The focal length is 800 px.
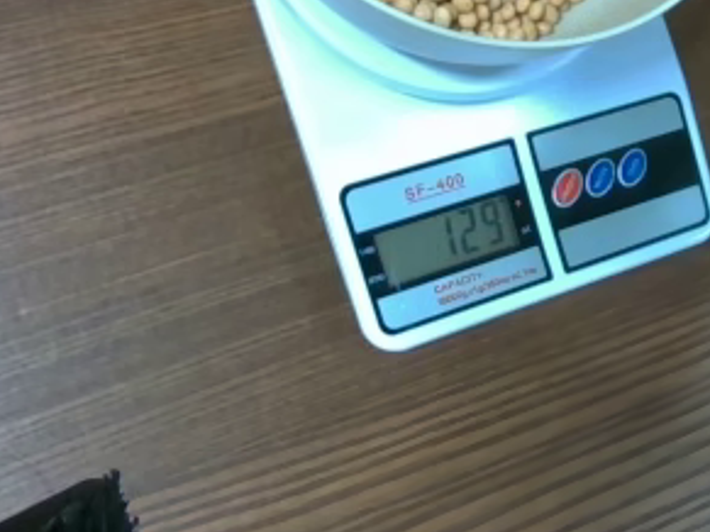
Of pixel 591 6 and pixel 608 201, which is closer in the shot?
pixel 591 6

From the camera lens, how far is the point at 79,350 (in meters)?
0.294

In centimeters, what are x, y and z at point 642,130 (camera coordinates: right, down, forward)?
(11.3, -5.3, 29.6)

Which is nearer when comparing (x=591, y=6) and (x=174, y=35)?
(x=591, y=6)

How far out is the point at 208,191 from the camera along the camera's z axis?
0.302 metres

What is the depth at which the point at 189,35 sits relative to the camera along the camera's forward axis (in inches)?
12.06

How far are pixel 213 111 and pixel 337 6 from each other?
0.087m

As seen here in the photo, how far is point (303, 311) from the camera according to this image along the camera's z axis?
0.301 meters

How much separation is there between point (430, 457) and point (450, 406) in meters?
0.020

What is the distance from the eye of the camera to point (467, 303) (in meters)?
0.291

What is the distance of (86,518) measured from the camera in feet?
0.309

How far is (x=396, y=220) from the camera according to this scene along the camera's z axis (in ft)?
0.937

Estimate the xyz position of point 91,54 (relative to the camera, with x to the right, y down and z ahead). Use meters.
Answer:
(-0.091, -0.075, 0.303)

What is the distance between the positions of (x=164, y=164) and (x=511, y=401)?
0.508ft

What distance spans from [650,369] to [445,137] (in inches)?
4.98

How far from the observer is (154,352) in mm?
296

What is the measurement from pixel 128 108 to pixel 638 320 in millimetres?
209

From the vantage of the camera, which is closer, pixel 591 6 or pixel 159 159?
pixel 591 6

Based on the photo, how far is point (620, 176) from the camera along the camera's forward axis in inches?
11.66

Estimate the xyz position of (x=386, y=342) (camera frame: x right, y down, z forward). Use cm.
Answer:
(1.2, 2.8, 28.8)

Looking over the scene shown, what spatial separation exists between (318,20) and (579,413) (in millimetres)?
176
